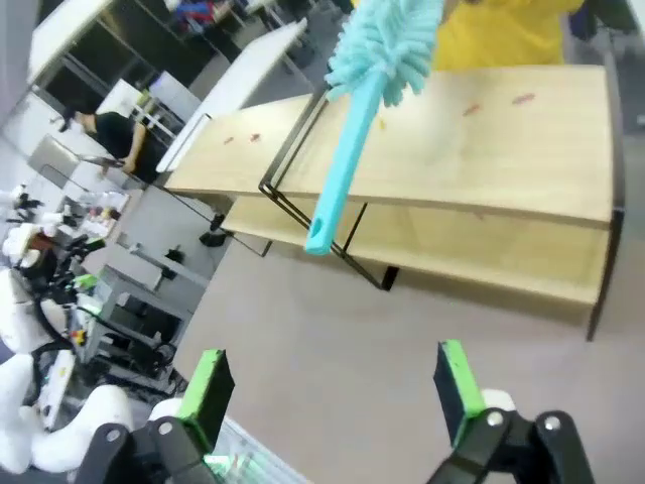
- measured depth of point x=306, y=419: 675 mm
- the duster at x=352, y=131 camera distance: 234 mm
- point x=429, y=359 depth: 598 mm
- the duster at x=352, y=131 ↔ the shelves at x=503, y=141 distance: 170 mm
- point x=429, y=359 ↔ point x=495, y=172 distance: 397 mm
- z offset point x=220, y=308 from point x=75, y=466: 368 mm
